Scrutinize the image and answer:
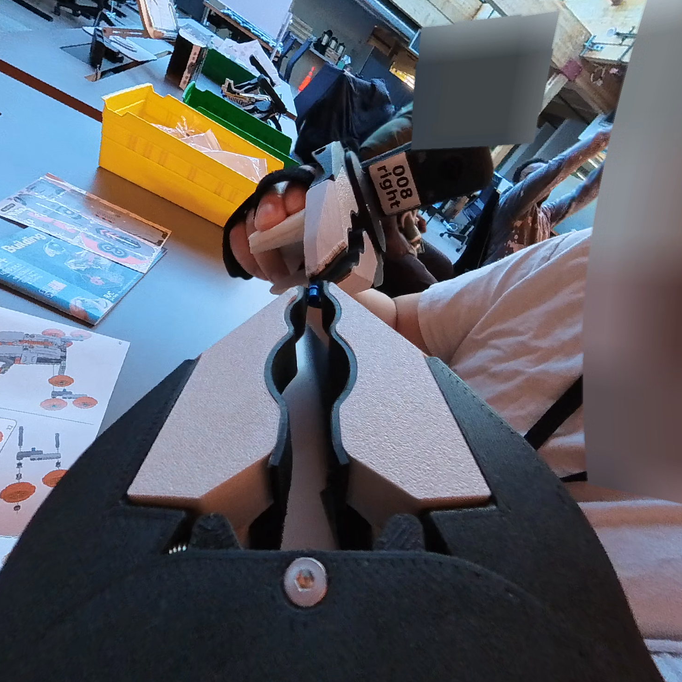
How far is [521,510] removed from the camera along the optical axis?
0.07m

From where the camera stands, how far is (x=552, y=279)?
0.39 metres

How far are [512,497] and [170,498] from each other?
0.193 ft

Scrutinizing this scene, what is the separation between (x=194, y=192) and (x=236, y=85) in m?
1.24

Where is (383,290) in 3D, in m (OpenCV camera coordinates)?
(0.129, -0.161, 1.182)

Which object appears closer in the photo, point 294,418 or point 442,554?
point 442,554

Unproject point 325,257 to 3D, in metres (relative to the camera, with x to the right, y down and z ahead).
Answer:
(-0.007, -0.035, 0.155)

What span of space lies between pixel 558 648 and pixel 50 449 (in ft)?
1.03

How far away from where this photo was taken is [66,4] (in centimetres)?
344.8

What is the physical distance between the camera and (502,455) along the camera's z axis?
7.5cm

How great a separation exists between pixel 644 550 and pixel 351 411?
299 mm

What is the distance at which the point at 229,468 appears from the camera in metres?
0.07

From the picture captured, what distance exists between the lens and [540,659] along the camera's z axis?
0.05 meters

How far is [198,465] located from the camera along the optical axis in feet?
0.23

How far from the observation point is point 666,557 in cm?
26.0

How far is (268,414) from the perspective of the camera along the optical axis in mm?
80

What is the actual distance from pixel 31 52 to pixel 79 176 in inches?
20.00

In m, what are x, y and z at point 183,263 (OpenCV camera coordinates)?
(-0.220, -0.107, 0.497)
